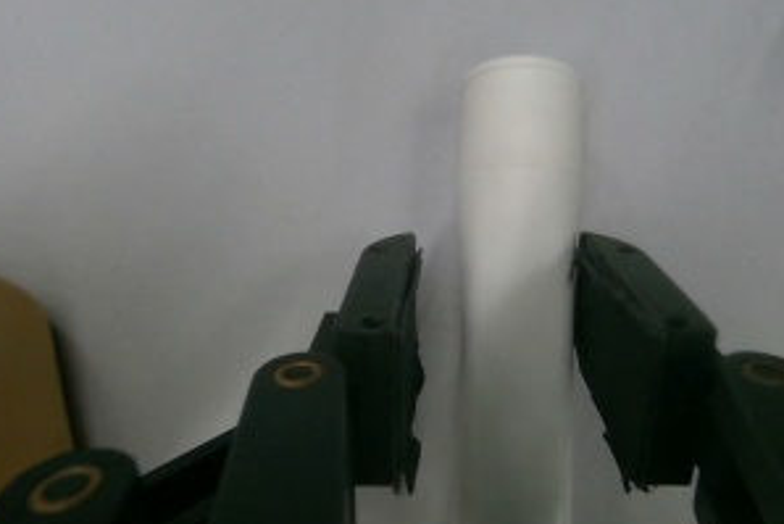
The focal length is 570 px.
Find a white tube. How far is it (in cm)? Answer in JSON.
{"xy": [524, 122], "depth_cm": 10.3}
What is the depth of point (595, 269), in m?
0.09
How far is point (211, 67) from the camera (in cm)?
13.2
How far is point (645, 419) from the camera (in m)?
0.07
